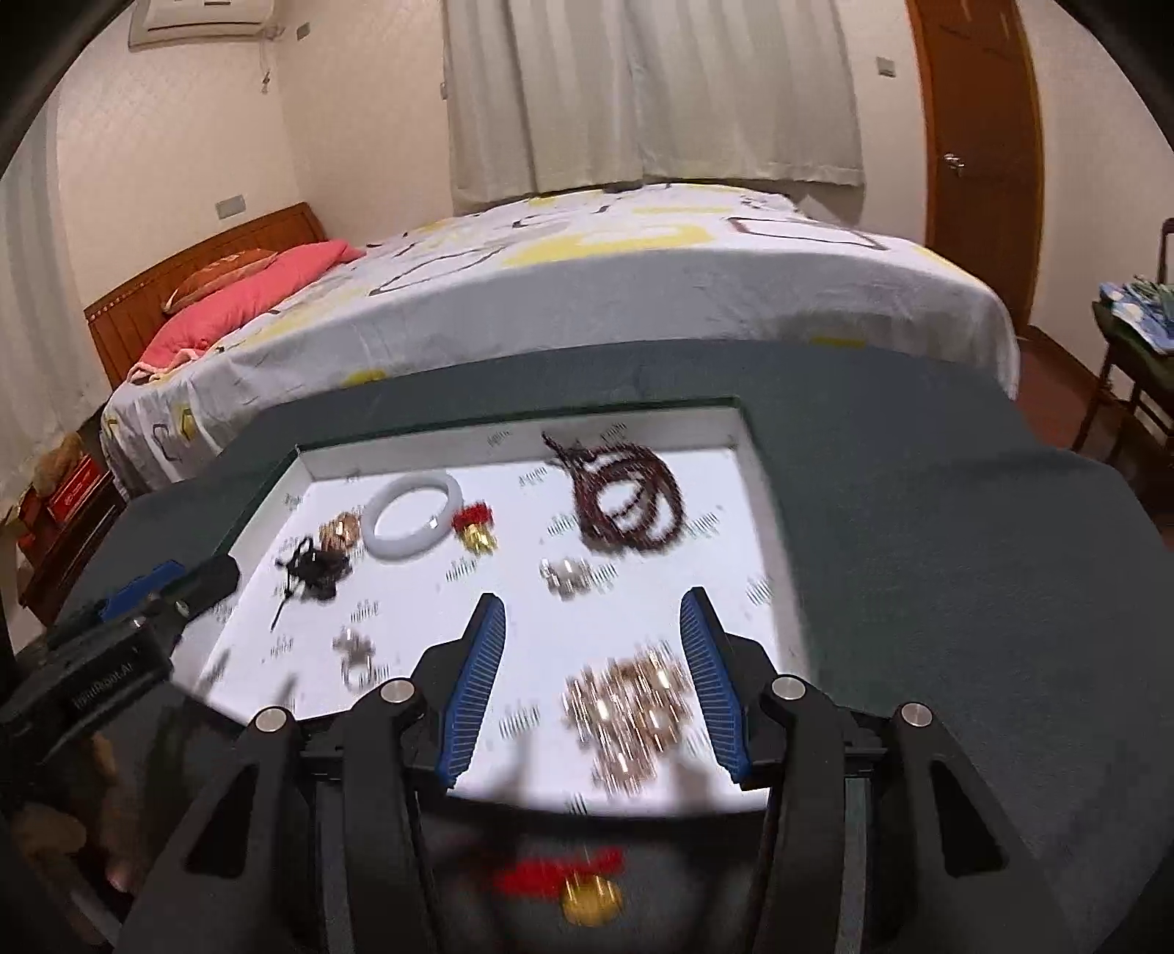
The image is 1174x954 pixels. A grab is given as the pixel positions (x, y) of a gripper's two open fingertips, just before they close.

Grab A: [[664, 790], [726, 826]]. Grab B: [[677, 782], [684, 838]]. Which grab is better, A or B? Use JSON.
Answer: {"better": "B", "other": "slips"}

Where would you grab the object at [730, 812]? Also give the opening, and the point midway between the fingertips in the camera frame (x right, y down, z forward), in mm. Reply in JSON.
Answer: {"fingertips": [[690, 778], [698, 840]], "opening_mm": 24, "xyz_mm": [35, 108, 123]}

